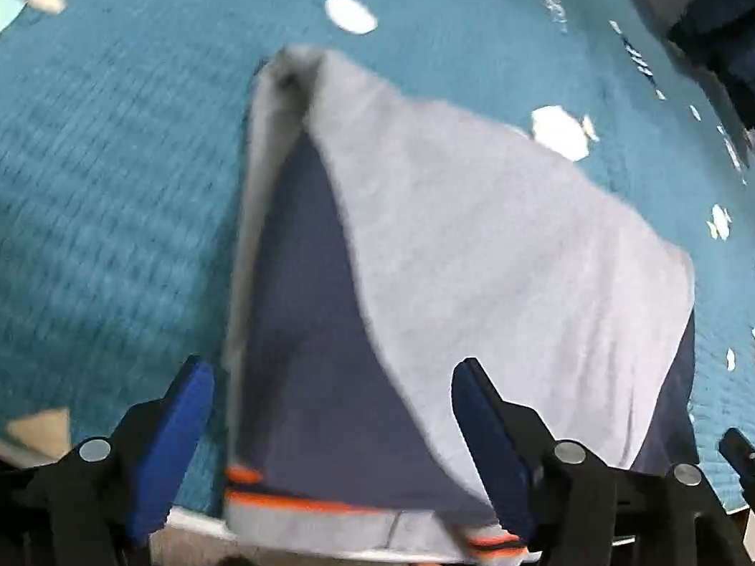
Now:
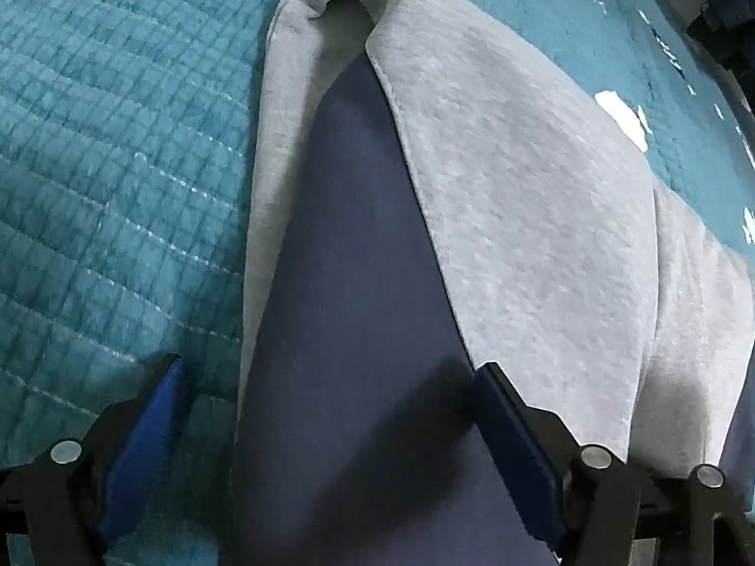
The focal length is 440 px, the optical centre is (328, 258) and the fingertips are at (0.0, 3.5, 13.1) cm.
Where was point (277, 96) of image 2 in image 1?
[255, 147]
